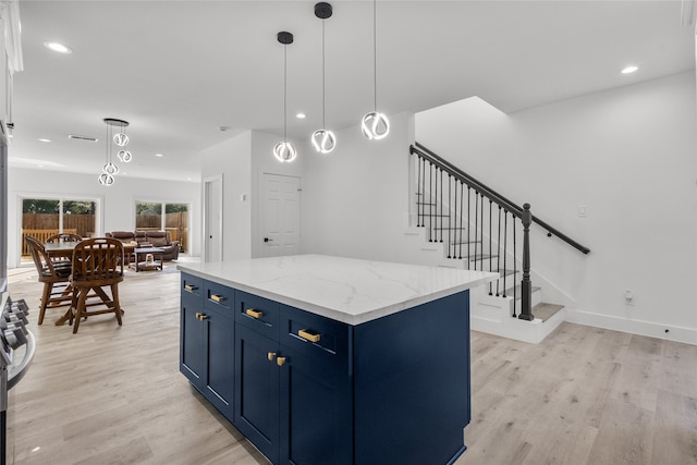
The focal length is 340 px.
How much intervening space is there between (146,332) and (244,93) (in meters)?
2.83

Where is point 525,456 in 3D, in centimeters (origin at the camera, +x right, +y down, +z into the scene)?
(90, 114, 172)

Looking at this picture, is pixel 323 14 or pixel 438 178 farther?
pixel 438 178

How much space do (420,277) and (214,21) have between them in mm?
2312

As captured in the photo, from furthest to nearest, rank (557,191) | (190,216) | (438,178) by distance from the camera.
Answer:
1. (190,216)
2. (438,178)
3. (557,191)

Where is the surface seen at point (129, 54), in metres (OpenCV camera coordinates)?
(-1.89, -1.53, 2.92)

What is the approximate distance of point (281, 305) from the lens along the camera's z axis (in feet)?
4.97

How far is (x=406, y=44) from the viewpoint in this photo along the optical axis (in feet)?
9.00

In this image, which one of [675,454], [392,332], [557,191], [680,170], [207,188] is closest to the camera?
[392,332]

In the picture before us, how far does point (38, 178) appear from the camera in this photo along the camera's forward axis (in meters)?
8.94

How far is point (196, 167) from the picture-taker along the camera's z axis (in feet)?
28.1

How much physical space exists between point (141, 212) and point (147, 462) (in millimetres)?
10787

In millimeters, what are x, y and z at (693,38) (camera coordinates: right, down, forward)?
(2694, -1515, 2645)

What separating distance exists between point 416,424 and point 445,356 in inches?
13.4

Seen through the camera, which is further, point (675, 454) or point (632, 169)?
point (632, 169)

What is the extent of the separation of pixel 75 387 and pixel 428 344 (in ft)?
8.51

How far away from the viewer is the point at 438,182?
5.27m

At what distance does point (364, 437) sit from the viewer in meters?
1.24

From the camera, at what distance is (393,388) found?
135 cm

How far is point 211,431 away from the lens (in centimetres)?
194

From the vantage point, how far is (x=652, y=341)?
3314 mm

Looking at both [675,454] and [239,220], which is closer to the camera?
[675,454]

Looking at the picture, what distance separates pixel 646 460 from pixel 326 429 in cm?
167
